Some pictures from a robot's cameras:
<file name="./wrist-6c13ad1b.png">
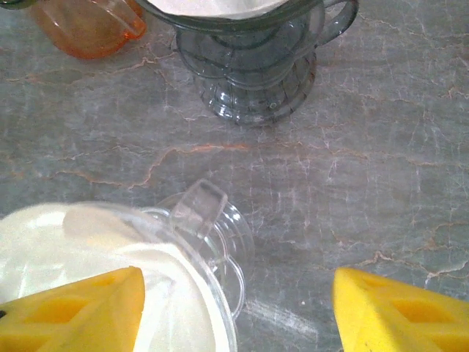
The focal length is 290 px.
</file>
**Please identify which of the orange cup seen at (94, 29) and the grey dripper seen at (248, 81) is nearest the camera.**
The grey dripper

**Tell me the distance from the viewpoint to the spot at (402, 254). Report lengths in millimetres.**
Approx. 255 mm

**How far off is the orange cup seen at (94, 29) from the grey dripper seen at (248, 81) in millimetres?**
Approx. 170 mm

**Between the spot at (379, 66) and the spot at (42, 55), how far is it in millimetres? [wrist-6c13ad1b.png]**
Approx. 338 mm

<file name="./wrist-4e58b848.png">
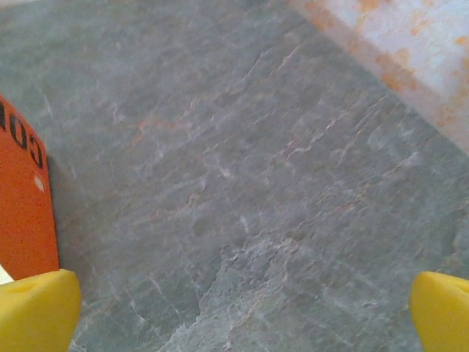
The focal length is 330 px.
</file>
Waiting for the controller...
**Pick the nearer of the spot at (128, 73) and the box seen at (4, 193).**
The box seen at (4, 193)

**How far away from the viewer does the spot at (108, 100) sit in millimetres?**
Approx. 279 mm

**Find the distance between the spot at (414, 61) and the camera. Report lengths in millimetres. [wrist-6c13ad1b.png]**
Approx. 260 mm

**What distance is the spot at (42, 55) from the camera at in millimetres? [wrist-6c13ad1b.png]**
Approx. 297 mm

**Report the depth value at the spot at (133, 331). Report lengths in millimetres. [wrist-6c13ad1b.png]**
Approx. 85 mm

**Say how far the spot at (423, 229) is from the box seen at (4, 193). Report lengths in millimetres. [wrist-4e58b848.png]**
Approx. 233 mm

